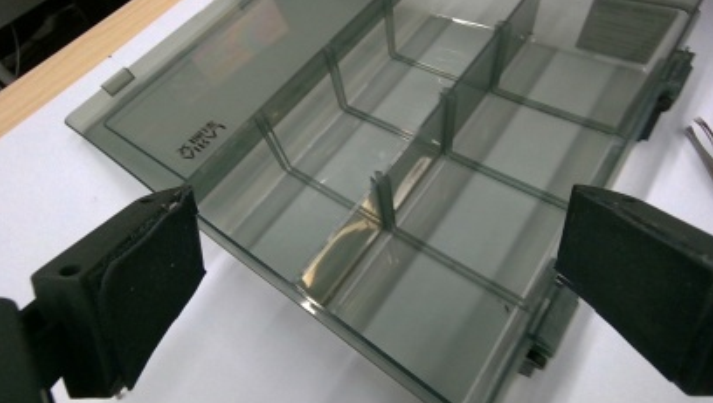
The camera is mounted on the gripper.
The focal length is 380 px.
- Which one is less deep in the scene, the spot at <490, 86> or the spot at <385, 313>?
- That's the spot at <385, 313>.
- Need depth of the spot at <584, 204> from the camera.
- I'd estimate 86 millimeters.
- The spot at <100, 14> to the spot at <649, 121>, how far?
- Around 1129 millimeters.
